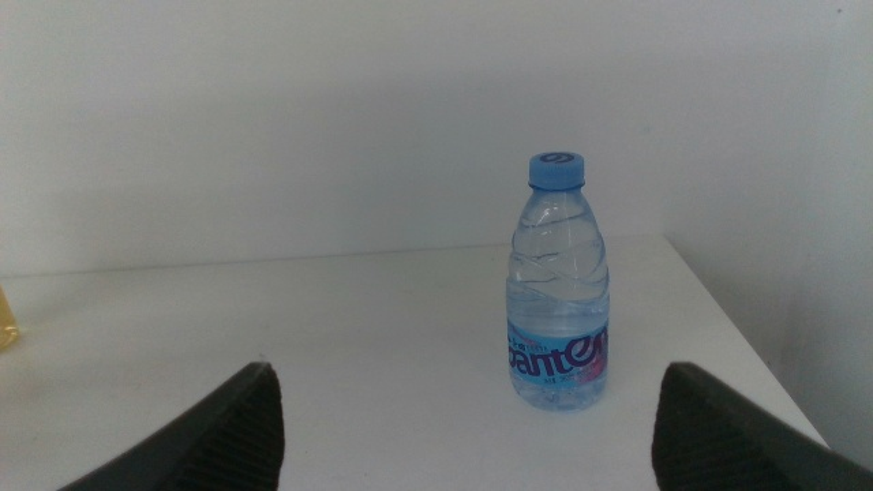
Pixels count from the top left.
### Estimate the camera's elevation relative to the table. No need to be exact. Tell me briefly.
The camera is at 11 inches.

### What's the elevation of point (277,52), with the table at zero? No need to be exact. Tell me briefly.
It's 8 inches up.

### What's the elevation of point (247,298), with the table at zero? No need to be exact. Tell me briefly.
It's 0 inches up.

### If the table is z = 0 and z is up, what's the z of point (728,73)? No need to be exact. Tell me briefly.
It's 7 inches up.

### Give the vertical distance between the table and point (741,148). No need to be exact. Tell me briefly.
Its height is 4 inches.

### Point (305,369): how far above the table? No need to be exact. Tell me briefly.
It's 0 inches up.

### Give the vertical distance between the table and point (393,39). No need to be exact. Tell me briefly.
It's 9 inches up.

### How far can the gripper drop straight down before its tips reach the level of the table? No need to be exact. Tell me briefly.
I'd estimate 8 inches.

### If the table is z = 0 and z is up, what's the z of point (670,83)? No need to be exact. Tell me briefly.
It's 6 inches up.

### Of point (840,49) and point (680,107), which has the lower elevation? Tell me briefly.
Point (680,107) is lower.

